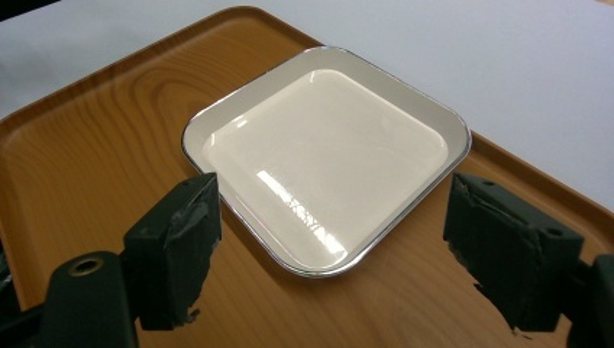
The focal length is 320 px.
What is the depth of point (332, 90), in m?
0.254
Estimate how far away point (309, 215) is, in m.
0.194
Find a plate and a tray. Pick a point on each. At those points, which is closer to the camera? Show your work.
Plate: at (326, 152), depth ≈ 22.0 cm
Tray: at (94, 145), depth ≈ 24.3 cm
Comparison: 22.0 < 24.3
Closer to the camera: plate
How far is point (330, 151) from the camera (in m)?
0.220
